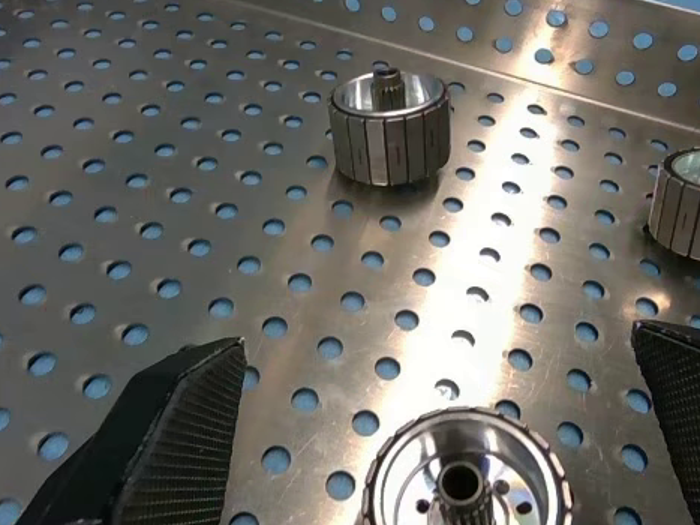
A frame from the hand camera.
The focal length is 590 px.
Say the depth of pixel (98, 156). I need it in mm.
198
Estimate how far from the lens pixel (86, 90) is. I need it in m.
0.221
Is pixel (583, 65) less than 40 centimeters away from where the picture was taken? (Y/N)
Y.
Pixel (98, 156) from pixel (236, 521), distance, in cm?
12.9
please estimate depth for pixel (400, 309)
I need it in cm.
16.1
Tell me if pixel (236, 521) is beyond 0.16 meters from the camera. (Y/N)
N.
